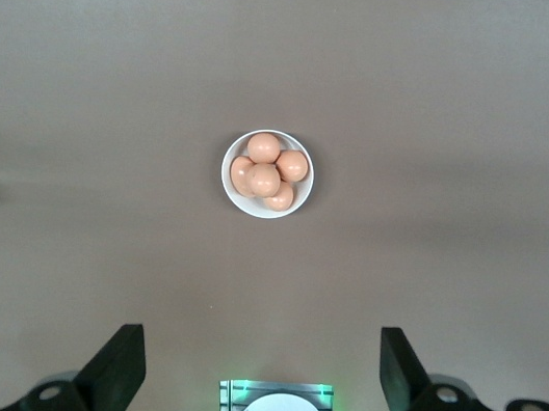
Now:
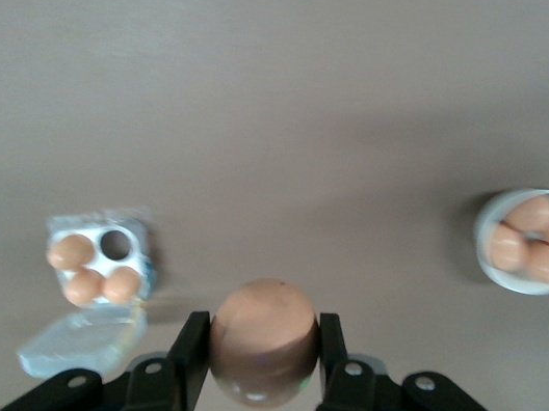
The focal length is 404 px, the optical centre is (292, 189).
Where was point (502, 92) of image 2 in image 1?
[255, 49]
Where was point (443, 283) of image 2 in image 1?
[206, 206]
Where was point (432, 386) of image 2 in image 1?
on the gripper
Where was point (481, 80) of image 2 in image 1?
[239, 35]
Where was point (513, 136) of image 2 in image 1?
[263, 87]
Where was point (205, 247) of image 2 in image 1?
[7, 142]
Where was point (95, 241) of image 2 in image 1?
out of view
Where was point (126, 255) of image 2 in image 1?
out of view
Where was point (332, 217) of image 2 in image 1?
[115, 132]
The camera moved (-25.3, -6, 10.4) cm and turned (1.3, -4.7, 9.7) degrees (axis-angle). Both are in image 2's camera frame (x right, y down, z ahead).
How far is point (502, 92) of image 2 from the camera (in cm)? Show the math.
Match in image 1: (255, 49)
Lens distortion: small
Without the rotation = (255, 49) rotated by (-1.3, 4.7, -9.7) degrees = (266, 65)
Parallax in x = 266 - 502 = -236 px
Pixels from centre = 266 - 292 = -26 px
Depth = (focal length * move right - pixels from centre * move ahead) / parallax = (404 * (-25.3) - (-26) * 10.4) / (-236) = (-10221.2 - (-270.4)) / (-236) = -9950.8 / (-236) = 42.2 cm
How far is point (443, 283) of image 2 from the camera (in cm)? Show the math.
Match in image 1: (206, 206)
Lens distortion: small
Without the rotation = (206, 206) rotated by (-1.3, 4.7, -9.7) degrees = (245, 226)
Parallax in x = 245 - 443 = -198 px
Pixels from centre = 245 - 292 = -47 px
Depth = (focal length * move right - pixels from centre * move ahead) / parallax = (404 * (-25.3) - (-47) * 10.4) / (-198) = (-10221.2 - (-488.8)) / (-198) = -9732.4 / (-198) = 49.2 cm
